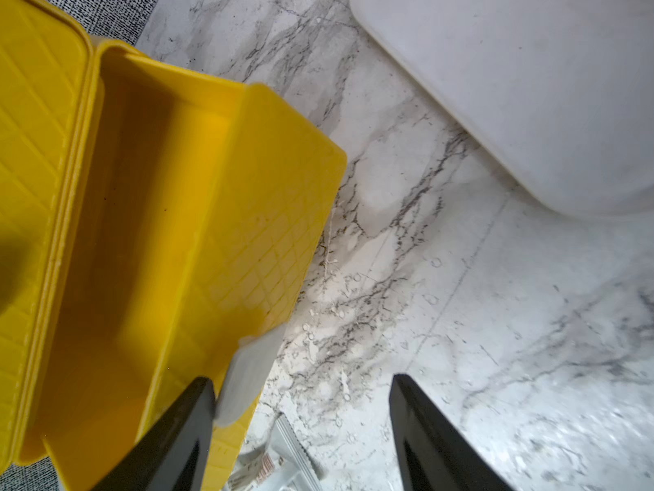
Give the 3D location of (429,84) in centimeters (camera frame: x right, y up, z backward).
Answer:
(6.6, 9.8, -18.4)

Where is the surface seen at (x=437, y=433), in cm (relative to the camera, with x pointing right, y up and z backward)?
(2.7, -4.4, -7.3)

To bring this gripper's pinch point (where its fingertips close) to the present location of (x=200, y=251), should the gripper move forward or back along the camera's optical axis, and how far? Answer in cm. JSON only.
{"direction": "back", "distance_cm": 2.7}

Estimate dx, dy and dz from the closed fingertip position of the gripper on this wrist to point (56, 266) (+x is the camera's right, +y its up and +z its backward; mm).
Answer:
(-101, 40, -5)

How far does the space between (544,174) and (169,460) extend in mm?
201

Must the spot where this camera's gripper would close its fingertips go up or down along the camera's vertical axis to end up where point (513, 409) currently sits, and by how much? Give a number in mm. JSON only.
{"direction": "down", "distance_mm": 37}

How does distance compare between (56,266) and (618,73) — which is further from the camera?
(618,73)

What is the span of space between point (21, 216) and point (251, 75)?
0.23 meters

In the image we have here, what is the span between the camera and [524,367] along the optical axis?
0.17 m

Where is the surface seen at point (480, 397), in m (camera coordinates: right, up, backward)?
(0.089, -0.083, -0.173)

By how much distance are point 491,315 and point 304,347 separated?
134mm

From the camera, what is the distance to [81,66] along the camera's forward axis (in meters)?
0.09

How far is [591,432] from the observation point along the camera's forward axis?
0.15 m

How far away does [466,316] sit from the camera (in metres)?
0.18

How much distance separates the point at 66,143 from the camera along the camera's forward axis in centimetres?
8.9

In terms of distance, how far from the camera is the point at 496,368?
0.558 ft

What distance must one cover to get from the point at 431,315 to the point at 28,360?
209 mm

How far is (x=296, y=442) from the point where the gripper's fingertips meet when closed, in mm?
170

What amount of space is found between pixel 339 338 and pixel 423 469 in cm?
13.5

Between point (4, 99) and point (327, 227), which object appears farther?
point (327, 227)

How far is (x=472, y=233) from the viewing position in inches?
6.95

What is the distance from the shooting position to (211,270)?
7.5cm

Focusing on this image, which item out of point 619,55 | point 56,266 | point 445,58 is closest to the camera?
point 56,266

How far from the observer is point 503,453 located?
0.17m

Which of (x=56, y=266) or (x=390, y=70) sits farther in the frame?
(x=390, y=70)

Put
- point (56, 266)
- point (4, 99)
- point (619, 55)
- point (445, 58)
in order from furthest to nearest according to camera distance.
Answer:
point (445, 58) > point (619, 55) > point (56, 266) > point (4, 99)

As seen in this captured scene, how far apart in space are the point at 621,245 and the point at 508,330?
64mm
